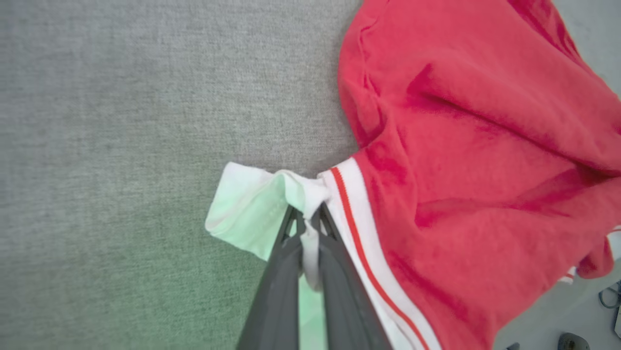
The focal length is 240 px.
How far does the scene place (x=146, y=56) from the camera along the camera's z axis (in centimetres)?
11.8

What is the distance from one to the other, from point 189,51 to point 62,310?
0.136m

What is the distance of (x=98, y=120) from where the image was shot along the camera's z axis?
109 mm

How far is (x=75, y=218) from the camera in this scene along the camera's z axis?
103 mm

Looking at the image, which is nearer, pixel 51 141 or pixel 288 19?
pixel 51 141

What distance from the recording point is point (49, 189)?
102 millimetres

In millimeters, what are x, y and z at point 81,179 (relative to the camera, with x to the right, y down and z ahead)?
(-105, 4, 105)

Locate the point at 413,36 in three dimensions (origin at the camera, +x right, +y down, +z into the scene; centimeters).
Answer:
(7.0, -9.1, 15.8)

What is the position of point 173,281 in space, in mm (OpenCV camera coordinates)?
(-64, 53, 112)

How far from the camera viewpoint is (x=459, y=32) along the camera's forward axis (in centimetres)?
17.2

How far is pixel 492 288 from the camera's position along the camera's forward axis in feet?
0.462

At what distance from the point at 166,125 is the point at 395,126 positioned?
4.91 inches

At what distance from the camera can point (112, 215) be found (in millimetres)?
107

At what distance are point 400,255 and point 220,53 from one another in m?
0.146

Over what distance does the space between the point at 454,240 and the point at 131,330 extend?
17.6 centimetres

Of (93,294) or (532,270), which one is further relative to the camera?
(532,270)

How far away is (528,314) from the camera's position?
173 millimetres

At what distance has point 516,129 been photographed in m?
0.168

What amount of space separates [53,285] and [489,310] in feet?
0.739

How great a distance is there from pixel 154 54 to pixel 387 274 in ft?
0.550
